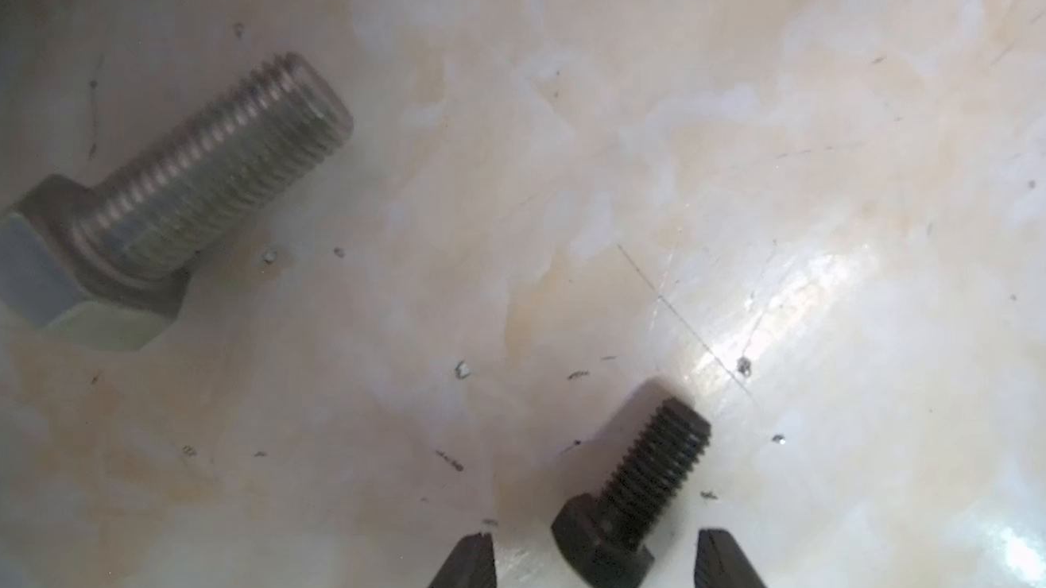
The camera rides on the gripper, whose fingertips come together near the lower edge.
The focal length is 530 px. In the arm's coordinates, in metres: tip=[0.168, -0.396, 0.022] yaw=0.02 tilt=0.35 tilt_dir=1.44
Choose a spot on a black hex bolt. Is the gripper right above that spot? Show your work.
Black hex bolt: at (600, 529)
Going straight down, the gripper lands at: (583, 556)
Error right in the picture ≈ 0.003 m
Error up in the picture ≈ 0.004 m
Picture right, in the arm's axes = (cos(yaw), sin(yaw)) = (cos(0.02), sin(0.02)) = (1.000, 0.020)
Picture up, in the arm's axes = (-sin(yaw), cos(yaw)) = (-0.020, 1.000)
Move = error right * picture right + error up * picture up = 0.003 * (1.000, 0.020) + 0.004 * (-0.020, 1.000) = (0.003, 0.004) m
Goal = tip + move = (0.168, -0.396) + (0.003, 0.004) = (0.171, -0.392) m
Distance to move = sqrt(0.003^2 + 0.004^2) = 0.005 m
Lined up (within 0.02 m)? 0.005 < 0.02, so yes
